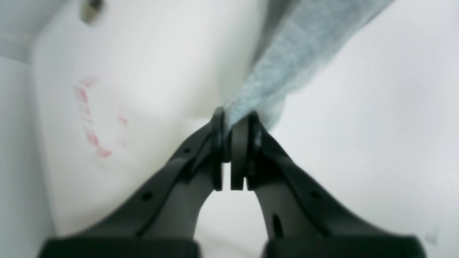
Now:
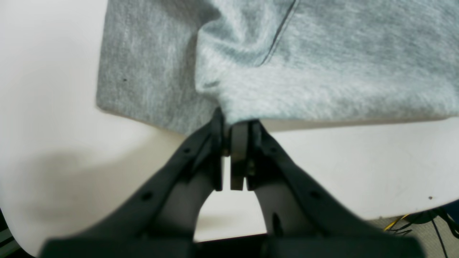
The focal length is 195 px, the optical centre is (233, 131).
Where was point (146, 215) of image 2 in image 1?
on the gripper
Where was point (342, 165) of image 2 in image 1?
out of view
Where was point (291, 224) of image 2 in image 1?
on the gripper
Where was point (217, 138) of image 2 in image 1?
on the gripper
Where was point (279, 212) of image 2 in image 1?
on the gripper
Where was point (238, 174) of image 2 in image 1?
on the gripper
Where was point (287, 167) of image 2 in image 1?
on the gripper
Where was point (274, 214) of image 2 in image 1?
on the gripper
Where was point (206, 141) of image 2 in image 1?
on the gripper
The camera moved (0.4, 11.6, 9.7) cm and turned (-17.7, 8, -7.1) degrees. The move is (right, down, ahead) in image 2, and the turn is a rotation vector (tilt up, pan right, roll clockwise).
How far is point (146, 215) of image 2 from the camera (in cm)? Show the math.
Same point in image 1: it moves with the camera, so can't triangulate
Depth ≈ 5.5 cm
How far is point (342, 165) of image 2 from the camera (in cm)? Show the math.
Same point in image 1: out of view, so can't triangulate
Depth ≈ 17.0 cm
